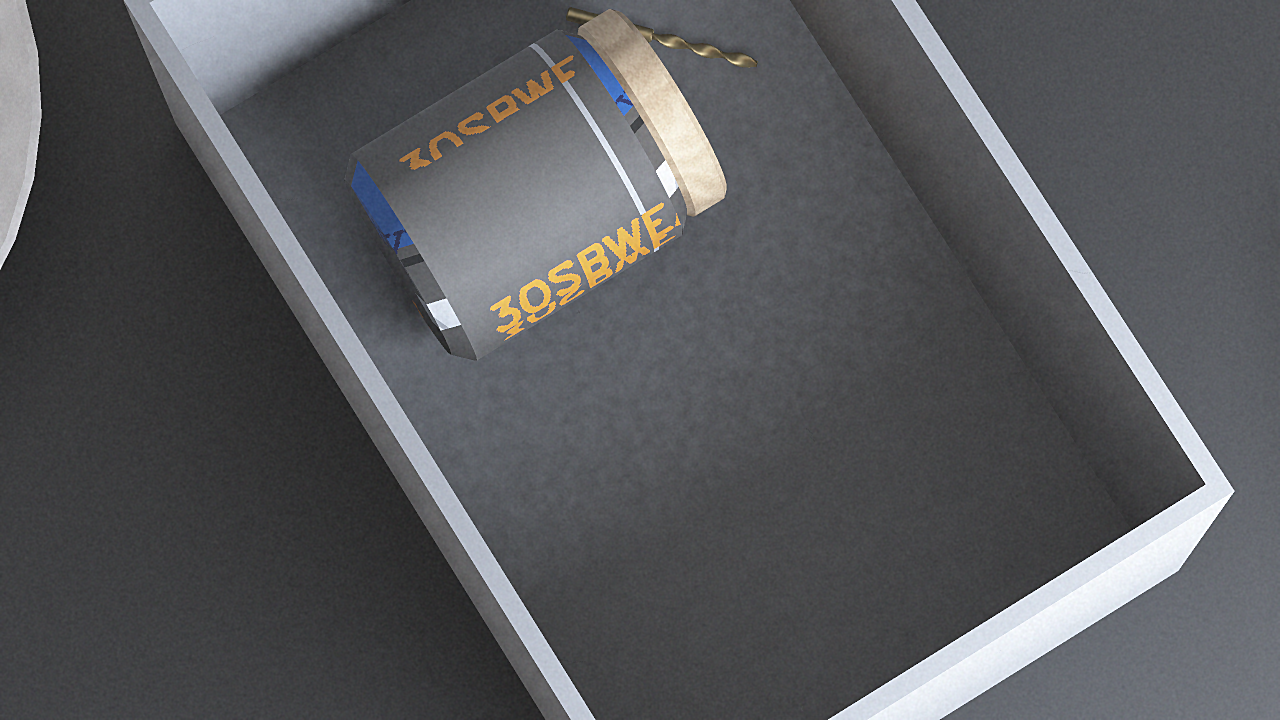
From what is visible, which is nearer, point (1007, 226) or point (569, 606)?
point (1007, 226)

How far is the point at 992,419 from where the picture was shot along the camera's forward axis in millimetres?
1681

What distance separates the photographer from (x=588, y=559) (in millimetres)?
1673

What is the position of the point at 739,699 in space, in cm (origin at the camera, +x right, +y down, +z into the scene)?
(3.2, 11.0, 166.5)

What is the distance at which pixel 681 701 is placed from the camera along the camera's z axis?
1.665 meters

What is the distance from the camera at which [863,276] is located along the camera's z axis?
168.9cm

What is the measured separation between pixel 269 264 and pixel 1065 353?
0.256 meters

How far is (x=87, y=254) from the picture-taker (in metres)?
1.695

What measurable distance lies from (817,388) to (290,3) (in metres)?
0.215

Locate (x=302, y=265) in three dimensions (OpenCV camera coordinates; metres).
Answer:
(-0.100, -0.028, 1.521)

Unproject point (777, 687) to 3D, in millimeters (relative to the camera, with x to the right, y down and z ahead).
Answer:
(44, 106, 1665)

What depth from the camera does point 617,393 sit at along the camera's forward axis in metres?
1.683

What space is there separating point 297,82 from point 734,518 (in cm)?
20.5

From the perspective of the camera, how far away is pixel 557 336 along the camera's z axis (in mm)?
1686

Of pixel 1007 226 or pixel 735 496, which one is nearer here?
pixel 1007 226

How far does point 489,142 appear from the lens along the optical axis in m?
1.621

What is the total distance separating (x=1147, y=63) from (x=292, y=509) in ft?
1.043

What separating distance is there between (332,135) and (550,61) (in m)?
0.100

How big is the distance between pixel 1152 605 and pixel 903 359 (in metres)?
0.114

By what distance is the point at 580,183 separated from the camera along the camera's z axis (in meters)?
1.619

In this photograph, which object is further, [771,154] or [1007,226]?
[771,154]
